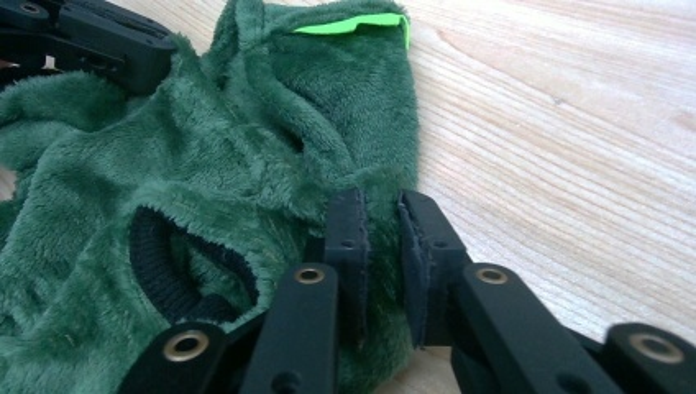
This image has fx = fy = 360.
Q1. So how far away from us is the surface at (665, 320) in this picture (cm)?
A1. 9.3 cm

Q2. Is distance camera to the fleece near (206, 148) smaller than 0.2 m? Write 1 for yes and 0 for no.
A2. 1

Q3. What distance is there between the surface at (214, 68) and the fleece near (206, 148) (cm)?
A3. 5.7 cm

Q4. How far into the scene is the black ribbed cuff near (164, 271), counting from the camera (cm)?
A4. 8.5 cm

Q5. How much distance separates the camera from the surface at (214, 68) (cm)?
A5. 14.8 cm

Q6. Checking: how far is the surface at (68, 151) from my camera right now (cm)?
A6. 9.9 cm

